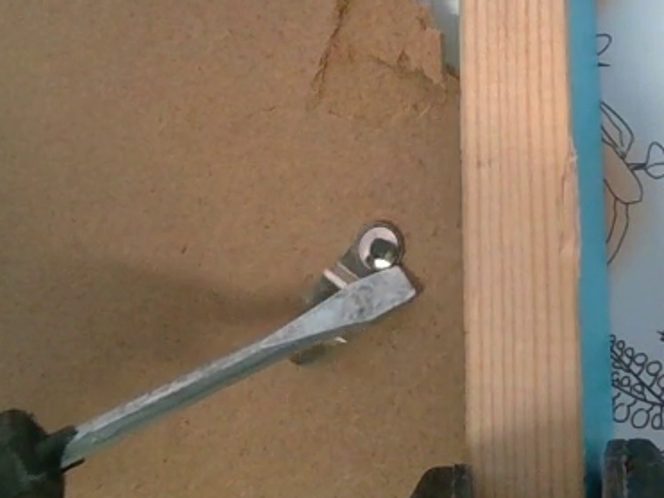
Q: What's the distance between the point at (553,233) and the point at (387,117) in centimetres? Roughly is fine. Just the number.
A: 3
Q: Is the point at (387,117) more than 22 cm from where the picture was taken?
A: no
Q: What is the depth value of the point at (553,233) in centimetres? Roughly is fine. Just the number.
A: 9
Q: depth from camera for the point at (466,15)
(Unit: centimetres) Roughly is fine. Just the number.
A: 10
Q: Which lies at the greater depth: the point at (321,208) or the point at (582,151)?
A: point at (321,208)
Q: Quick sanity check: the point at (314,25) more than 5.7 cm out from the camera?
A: yes
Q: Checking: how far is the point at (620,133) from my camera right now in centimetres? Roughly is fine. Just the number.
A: 10
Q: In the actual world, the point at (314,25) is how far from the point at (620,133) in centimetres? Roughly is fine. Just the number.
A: 5
